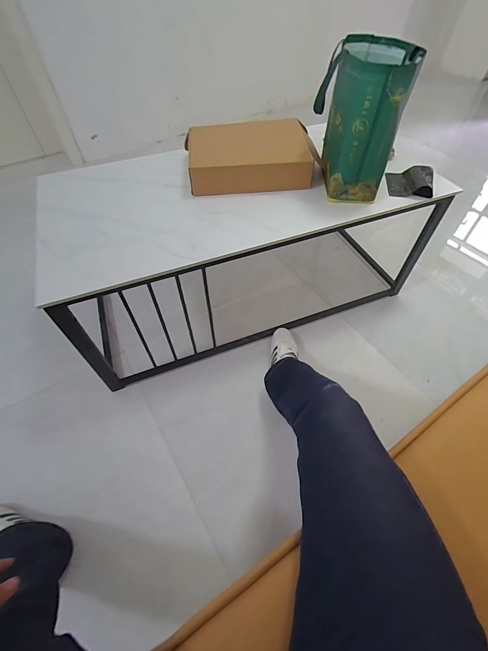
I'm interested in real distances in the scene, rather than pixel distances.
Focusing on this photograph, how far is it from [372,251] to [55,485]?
1.54 metres

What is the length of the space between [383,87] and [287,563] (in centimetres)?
92.1

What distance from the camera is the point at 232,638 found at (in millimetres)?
420

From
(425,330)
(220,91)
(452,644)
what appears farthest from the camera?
(220,91)

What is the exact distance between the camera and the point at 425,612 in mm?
336

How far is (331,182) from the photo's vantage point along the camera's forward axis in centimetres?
83.1

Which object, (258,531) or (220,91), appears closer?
(258,531)

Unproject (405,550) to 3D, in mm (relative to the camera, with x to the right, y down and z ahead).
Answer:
(198, 275, 369)

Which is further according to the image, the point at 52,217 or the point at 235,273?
the point at 235,273

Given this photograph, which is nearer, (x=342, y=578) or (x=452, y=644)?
(x=452, y=644)

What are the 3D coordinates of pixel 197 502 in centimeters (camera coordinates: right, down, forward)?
(-12.5, 47.0, 80.5)

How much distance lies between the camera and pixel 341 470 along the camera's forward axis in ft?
1.49

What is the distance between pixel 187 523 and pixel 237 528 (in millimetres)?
132

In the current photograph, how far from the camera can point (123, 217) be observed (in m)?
0.87

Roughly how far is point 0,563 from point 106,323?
76.3 centimetres

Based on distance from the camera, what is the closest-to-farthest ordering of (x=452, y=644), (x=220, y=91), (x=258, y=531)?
(x=452, y=644) < (x=258, y=531) < (x=220, y=91)

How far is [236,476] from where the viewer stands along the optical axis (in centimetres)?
87.0

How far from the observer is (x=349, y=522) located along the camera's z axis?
41.6 centimetres

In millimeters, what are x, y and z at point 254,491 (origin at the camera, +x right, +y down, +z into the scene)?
(30, 460, 837)

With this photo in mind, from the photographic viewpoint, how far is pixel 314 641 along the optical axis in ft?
1.16

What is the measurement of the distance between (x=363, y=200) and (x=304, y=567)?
33.09 inches

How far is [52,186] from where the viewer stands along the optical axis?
2.987 feet

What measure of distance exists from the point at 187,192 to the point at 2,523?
0.99 metres
